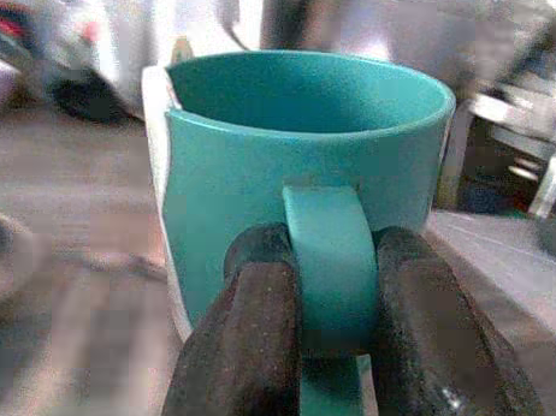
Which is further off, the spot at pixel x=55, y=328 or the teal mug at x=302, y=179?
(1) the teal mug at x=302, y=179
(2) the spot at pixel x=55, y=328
(2)
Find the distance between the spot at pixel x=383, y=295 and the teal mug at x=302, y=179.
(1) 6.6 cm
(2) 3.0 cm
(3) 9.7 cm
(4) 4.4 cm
(2)
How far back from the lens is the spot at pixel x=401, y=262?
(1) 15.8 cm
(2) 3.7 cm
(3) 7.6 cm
(3)
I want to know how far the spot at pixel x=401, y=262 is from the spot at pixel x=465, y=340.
1.7 cm
